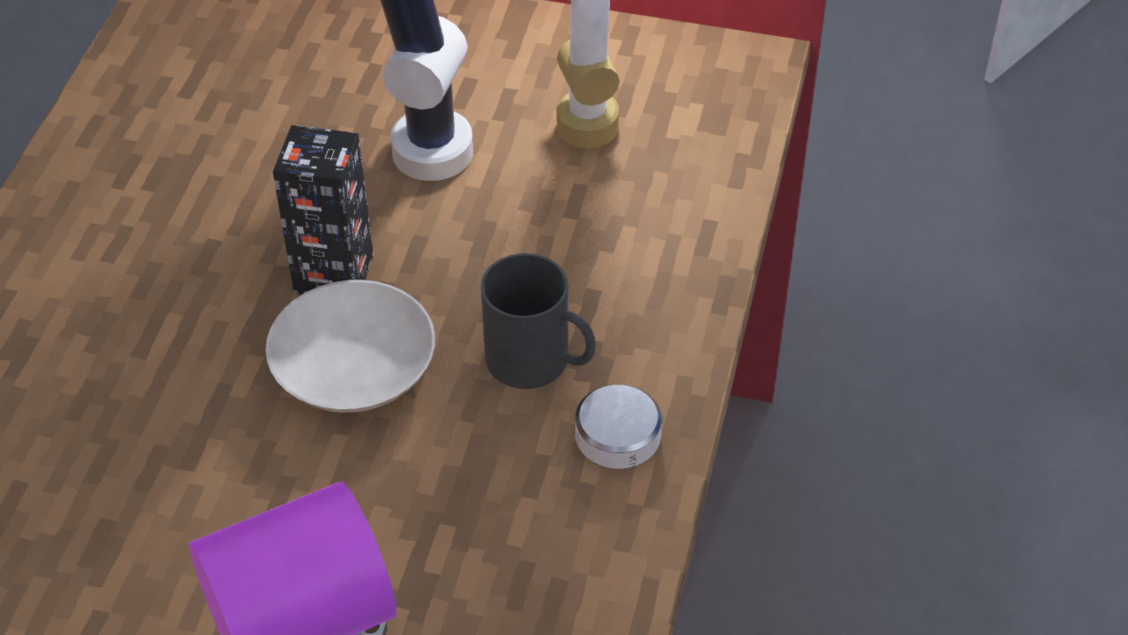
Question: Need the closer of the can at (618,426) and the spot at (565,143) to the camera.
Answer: the can at (618,426)

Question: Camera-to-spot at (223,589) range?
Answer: around 1.04 metres

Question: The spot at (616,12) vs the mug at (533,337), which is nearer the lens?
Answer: the mug at (533,337)

